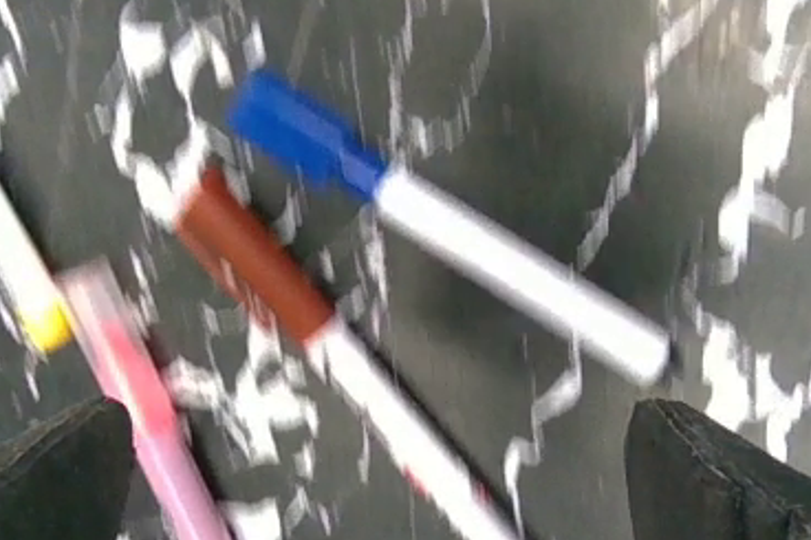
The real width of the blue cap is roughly 1.4 centimetres.
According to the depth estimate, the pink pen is 20.8 centimetres from the camera.
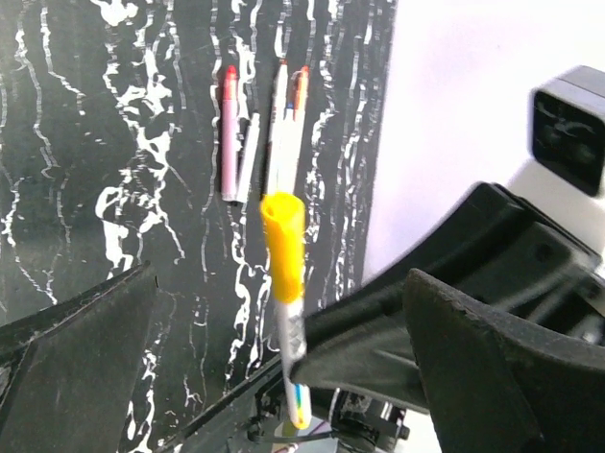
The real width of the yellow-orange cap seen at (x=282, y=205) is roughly 1.2 centimetres.
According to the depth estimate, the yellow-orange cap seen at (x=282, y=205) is 12.6 centimetres from the camera.
